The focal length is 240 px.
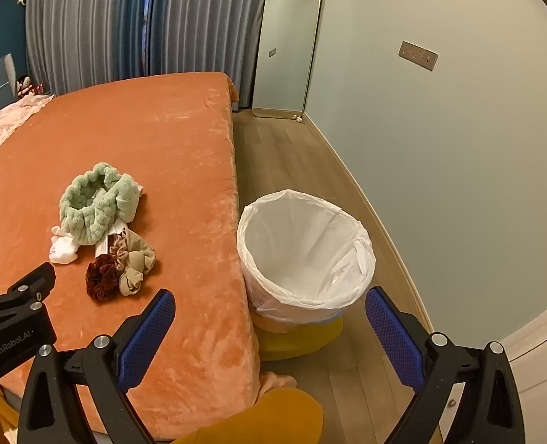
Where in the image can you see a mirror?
[289, 46]

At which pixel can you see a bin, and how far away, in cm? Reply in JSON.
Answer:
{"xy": [304, 252], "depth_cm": 58.4}

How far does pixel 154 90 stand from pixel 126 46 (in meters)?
1.041

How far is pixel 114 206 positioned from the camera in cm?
36.4

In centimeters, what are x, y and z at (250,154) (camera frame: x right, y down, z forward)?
(-15.0, -44.7, 153.5)

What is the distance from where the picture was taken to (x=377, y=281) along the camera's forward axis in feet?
3.303

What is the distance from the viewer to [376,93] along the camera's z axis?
108.7cm

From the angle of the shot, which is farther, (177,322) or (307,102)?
(307,102)

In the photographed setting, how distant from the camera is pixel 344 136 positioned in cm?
148.6

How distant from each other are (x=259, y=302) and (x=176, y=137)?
0.551 m

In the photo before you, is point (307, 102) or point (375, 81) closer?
point (375, 81)

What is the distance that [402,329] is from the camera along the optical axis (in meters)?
0.079

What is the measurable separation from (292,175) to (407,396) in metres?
1.339

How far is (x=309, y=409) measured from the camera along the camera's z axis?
26.3cm

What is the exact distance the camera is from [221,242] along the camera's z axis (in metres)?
0.432

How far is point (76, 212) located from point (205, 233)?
25.5 cm

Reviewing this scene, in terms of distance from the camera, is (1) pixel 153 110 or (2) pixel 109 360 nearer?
(2) pixel 109 360

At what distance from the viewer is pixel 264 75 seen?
181.7 cm

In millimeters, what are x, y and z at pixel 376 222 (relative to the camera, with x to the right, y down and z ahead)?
(555, 1, 1194)
